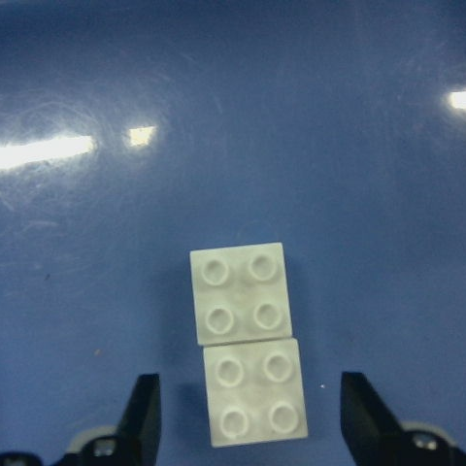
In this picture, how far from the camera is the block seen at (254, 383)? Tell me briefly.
About 5.9 in.
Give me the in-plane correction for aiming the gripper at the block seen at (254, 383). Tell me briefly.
It needs 0.0 in to the right and 0.3 in up.
